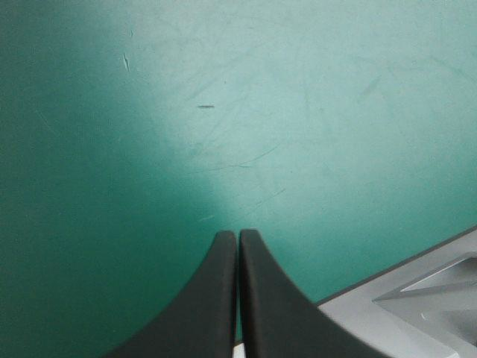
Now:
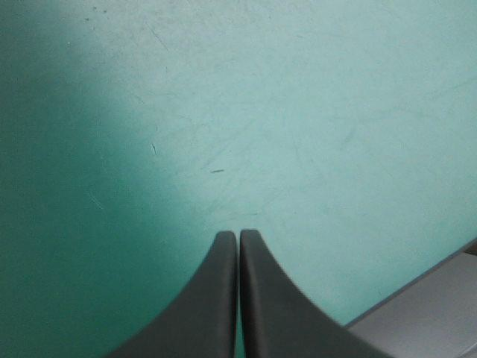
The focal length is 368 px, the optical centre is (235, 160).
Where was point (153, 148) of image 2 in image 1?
[125, 62]
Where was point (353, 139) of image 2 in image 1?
[375, 90]
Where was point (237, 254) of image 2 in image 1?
on the gripper
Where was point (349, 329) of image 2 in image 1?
[327, 303]
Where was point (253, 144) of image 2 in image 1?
[255, 78]
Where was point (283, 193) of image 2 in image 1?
[281, 146]
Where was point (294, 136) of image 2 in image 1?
[306, 76]
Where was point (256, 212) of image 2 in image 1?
[246, 165]
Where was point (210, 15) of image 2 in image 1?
out of view
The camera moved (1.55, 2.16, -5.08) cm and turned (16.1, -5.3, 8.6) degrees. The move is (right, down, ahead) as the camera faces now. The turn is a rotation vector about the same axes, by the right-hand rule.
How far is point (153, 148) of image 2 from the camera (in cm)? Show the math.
Match in image 1: (125, 62)
Lens distortion: small
Without the rotation = (125, 62) rotated by (-16.1, 5.3, -8.6) degrees = (159, 182)
Parallax in y = 182 - 148 = 34 px
Pixels from centre = 182 - 160 = 22 px
Depth = (focal length * move down - pixels from centre * move ahead) / parallax = (368 * 2.16 - 22 * (-5.08)) / 34 = (794.88 - (-111.76)) / 34 = 906.64 / 34 = 26.7 cm
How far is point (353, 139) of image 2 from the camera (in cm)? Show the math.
Match in image 1: (375, 90)
Lens distortion: small
Without the rotation = (375, 90) rotated by (-16.1, 5.3, -8.6) degrees = (407, 170)
Parallax in x = 407 - 353 = 54 px
Pixels from centre = 407 - 235 = 172 px
Depth = (focal length * move right - pixels from centre * move ahead) / parallax = (368 * 1.55 - 172 * (-5.08)) / 54 = (570.4 - (-873.76)) / 54 = 1444.16 / 54 = 26.7 cm
